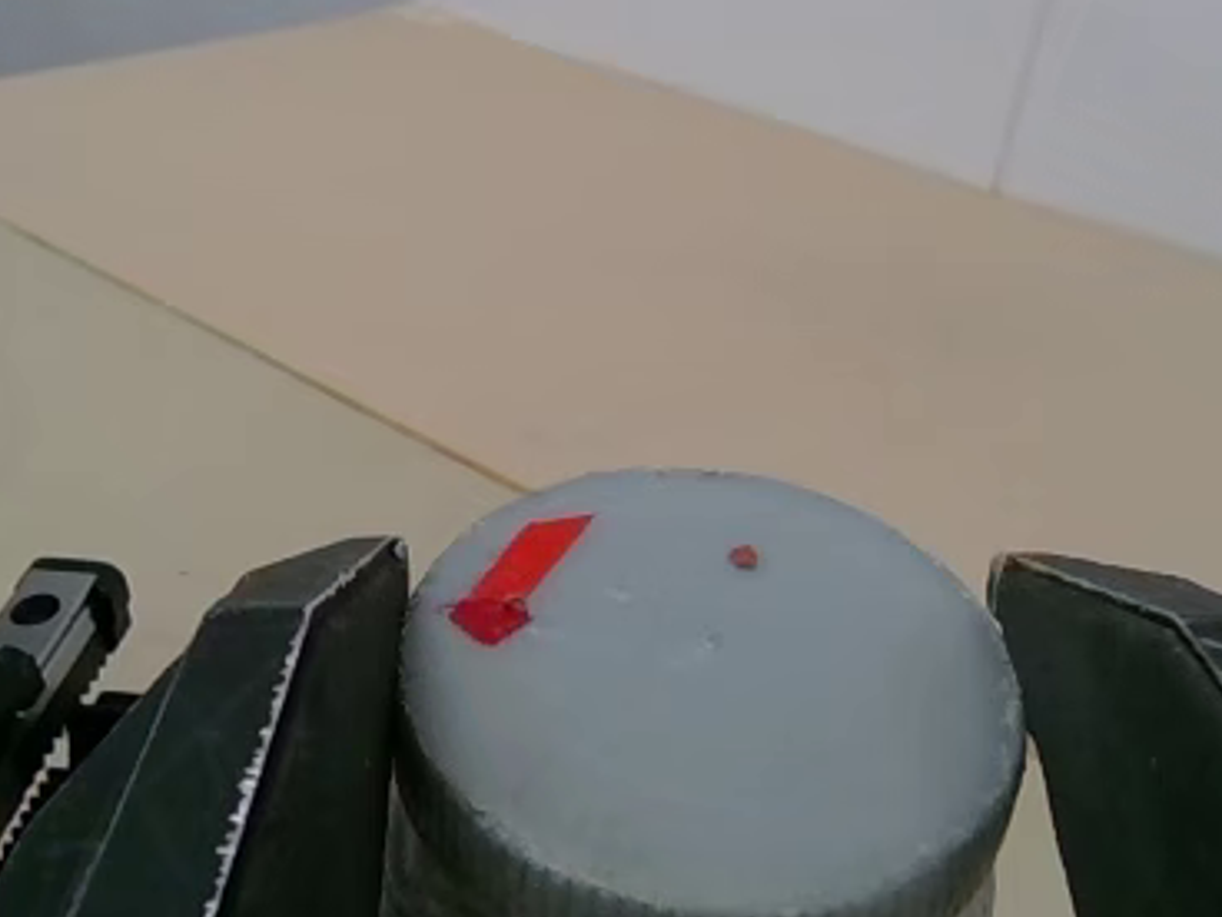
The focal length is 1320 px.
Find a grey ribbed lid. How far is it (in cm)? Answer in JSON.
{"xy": [725, 762], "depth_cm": 8.3}
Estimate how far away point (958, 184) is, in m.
0.688
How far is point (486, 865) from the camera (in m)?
0.080
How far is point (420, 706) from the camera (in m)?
0.087
